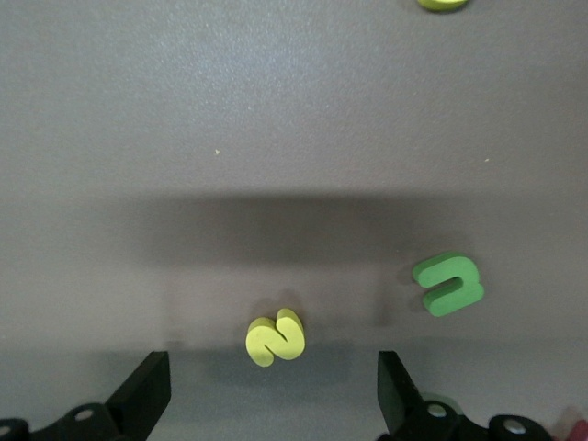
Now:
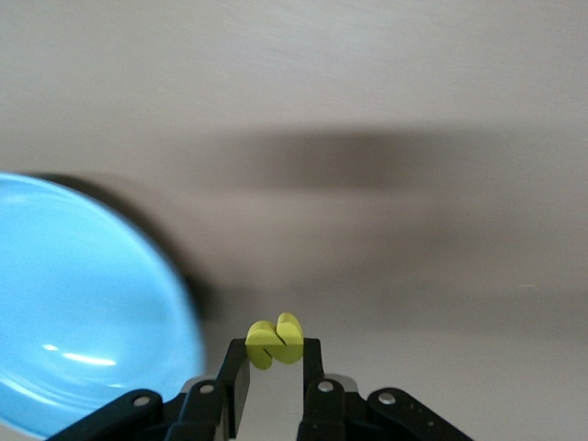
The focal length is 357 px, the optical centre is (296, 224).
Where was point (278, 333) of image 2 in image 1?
moved
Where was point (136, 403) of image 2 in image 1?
on the gripper
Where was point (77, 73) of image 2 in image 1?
out of view
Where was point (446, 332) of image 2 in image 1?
[120, 238]
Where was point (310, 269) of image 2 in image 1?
out of view
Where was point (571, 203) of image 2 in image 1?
[240, 19]
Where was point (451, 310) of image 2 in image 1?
[120, 201]
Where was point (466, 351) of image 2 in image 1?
[157, 269]
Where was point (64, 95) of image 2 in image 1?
out of view
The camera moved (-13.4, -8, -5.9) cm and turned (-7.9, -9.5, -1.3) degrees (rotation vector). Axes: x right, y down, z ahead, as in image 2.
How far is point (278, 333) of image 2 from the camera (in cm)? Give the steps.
Same point in image 1: it moved, so can't triangulate
Depth by eye: about 14.0 cm
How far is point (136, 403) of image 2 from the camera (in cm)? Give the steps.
Same point in image 1: it moves with the camera, so can't triangulate
Depth by eye: about 10.6 cm
